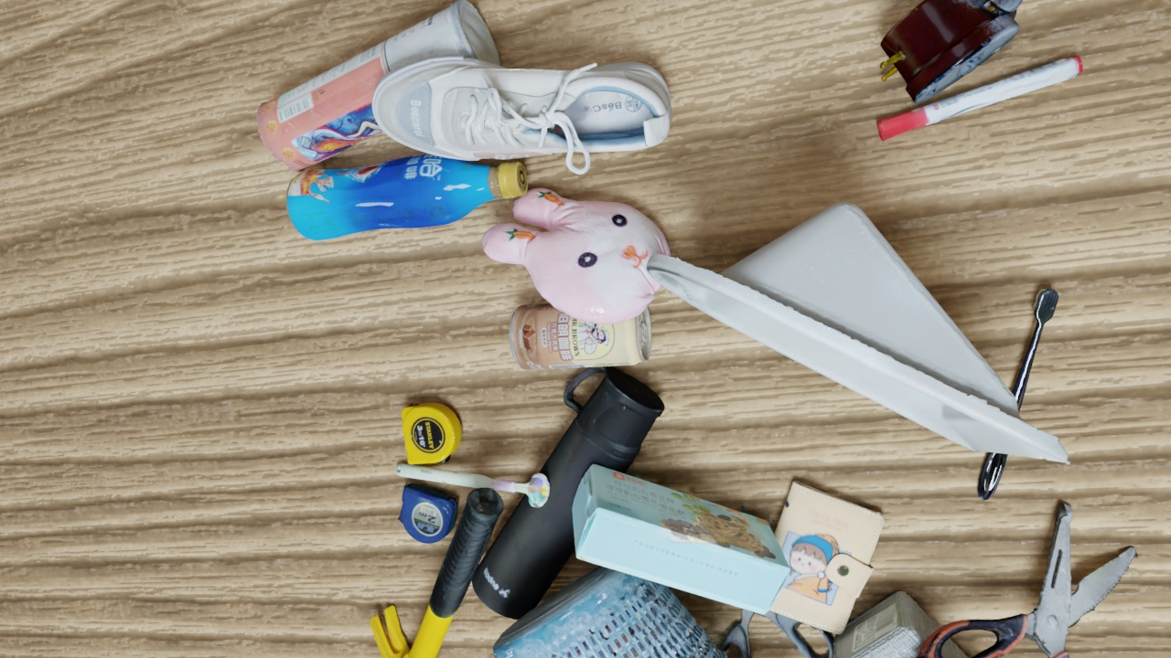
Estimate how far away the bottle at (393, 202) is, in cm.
75.2
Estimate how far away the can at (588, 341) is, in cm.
73.4
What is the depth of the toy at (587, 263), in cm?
70.7
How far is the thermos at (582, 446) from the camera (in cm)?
76.8
